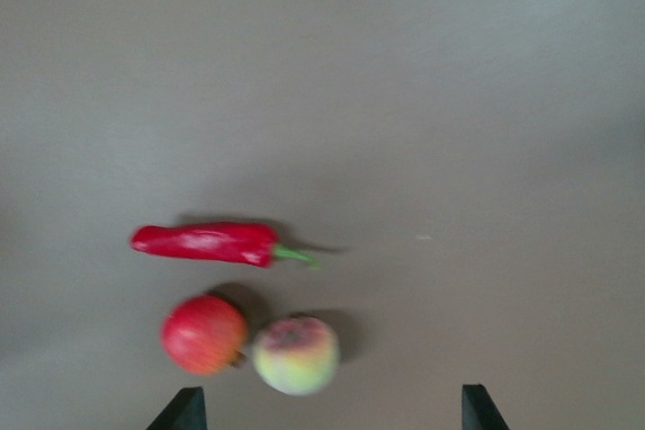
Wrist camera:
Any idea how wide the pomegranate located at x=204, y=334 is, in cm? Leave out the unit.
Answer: 7.7
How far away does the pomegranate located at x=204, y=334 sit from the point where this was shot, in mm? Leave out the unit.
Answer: 405
